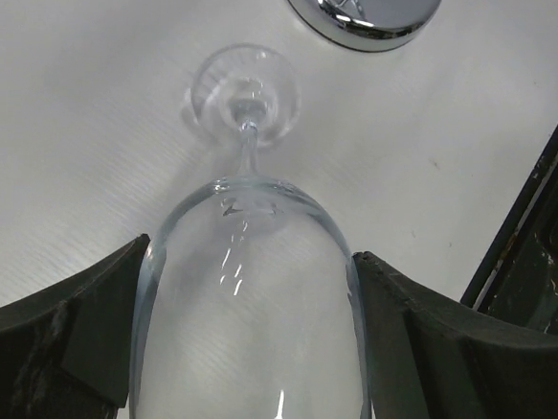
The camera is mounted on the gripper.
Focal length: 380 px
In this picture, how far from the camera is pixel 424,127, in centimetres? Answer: 30.9 centimetres
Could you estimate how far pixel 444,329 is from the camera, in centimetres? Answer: 7.2 centimetres
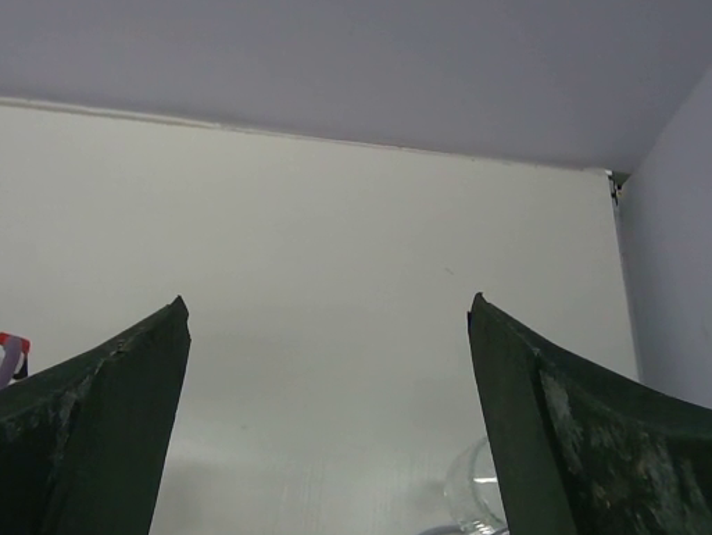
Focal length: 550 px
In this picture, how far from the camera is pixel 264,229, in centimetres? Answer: 65.9 centimetres
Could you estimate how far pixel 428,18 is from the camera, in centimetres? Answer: 56.3 centimetres
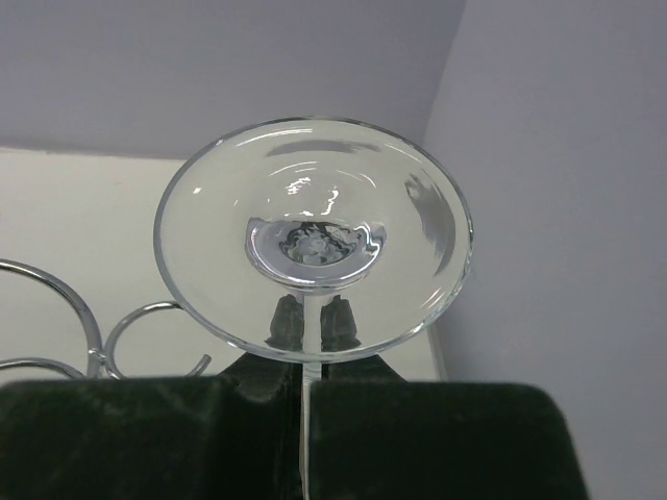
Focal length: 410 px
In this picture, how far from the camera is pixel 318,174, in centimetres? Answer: 10.9 centimetres
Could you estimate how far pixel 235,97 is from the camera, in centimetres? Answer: 54.6 centimetres
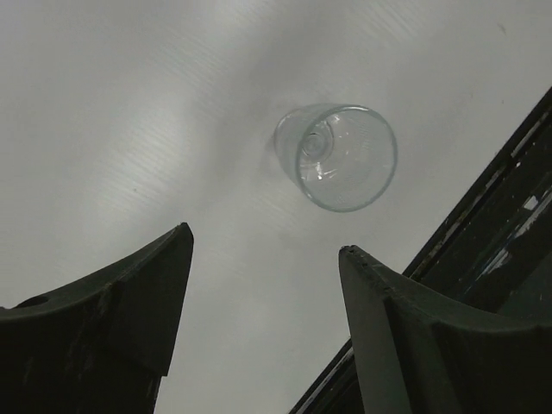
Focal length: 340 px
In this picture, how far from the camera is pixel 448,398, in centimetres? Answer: 6.5 centimetres
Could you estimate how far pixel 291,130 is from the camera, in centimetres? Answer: 29.8 centimetres
